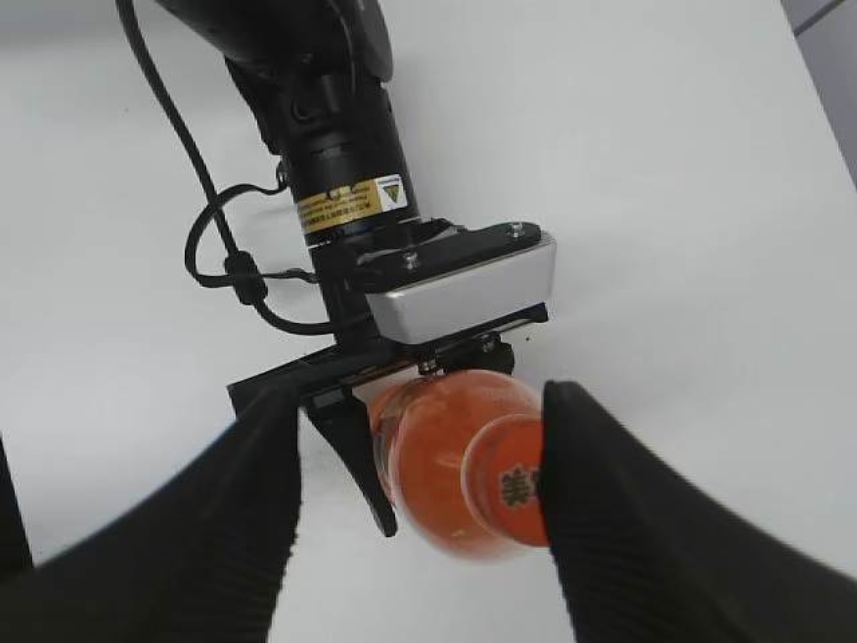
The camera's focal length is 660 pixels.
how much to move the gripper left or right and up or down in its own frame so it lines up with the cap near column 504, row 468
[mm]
It's 18 mm right and 22 mm down in the gripper's frame.
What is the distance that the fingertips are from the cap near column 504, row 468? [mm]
Around 34 mm to the cap near column 504, row 468.
